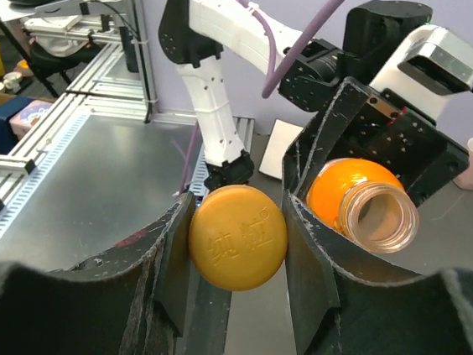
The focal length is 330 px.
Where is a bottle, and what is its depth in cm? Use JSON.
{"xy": [354, 195], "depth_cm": 19.5}
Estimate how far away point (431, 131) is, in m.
0.242
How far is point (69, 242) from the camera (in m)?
0.646
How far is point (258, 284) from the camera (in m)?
0.124
